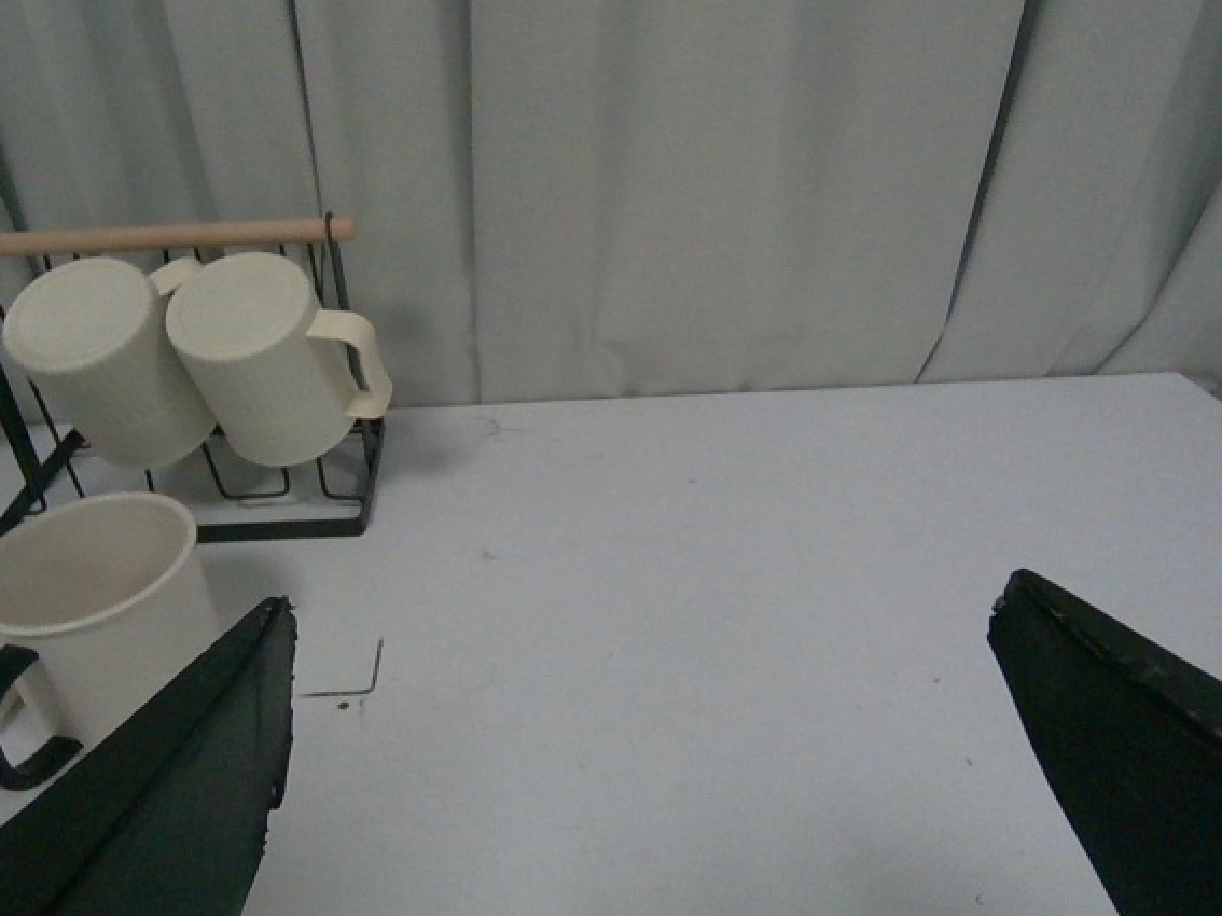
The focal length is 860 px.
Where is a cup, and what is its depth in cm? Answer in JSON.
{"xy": [87, 332], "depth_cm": 42.3}
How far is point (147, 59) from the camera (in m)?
0.492
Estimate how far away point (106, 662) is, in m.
0.354
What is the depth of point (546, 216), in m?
0.552
